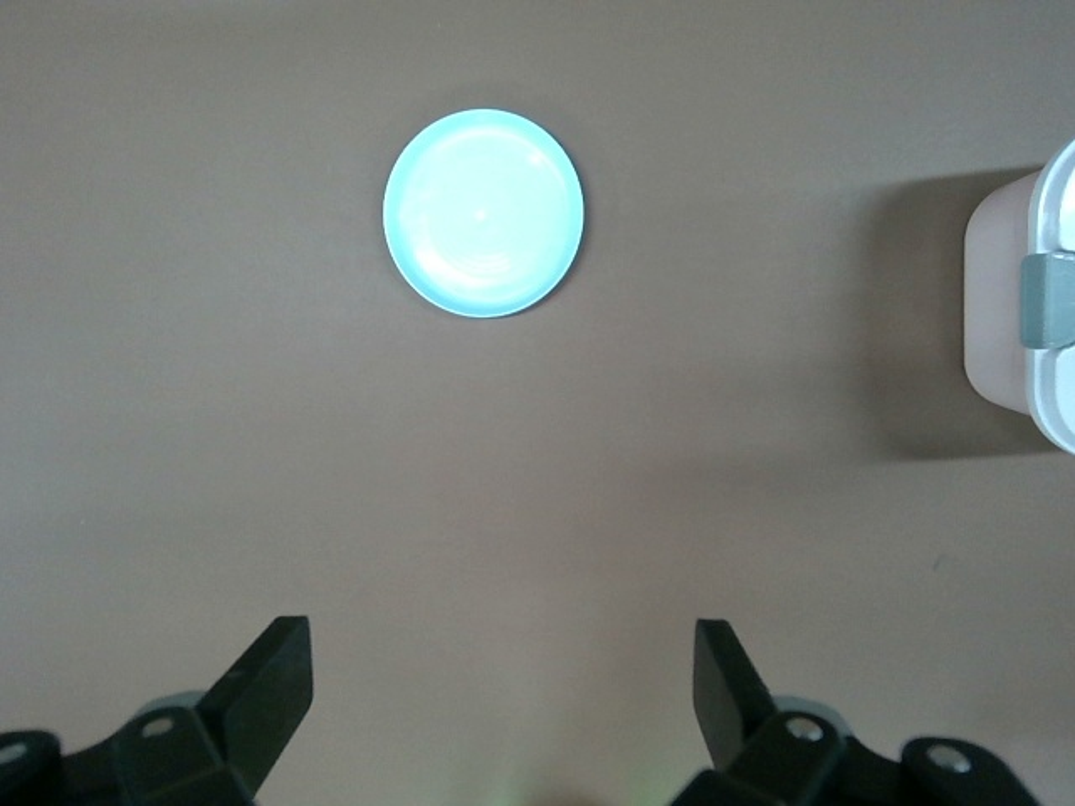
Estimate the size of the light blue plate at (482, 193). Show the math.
True size ~ 18.5 cm
Opposite edges: (482, 109), (482, 316)
Size in the image = 316 - 109 = 207 px
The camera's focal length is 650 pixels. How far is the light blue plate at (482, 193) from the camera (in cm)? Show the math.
Distance = focal length * true size / size in the image = 650 * 18.5 / 207 = 58.1 cm
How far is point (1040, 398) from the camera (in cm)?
45.7
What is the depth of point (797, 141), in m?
0.581
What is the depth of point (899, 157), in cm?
57.7
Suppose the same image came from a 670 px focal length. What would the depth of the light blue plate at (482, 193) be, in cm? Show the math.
Distance = focal length * true size / size in the image = 670 * 18.5 / 207 = 59.9 cm
